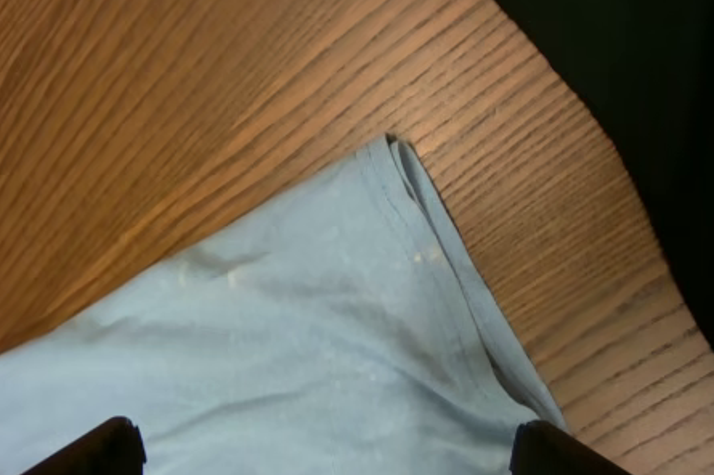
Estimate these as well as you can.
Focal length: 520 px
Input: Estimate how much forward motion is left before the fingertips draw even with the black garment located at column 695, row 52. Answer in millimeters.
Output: 132
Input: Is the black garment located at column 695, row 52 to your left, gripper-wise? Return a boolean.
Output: False
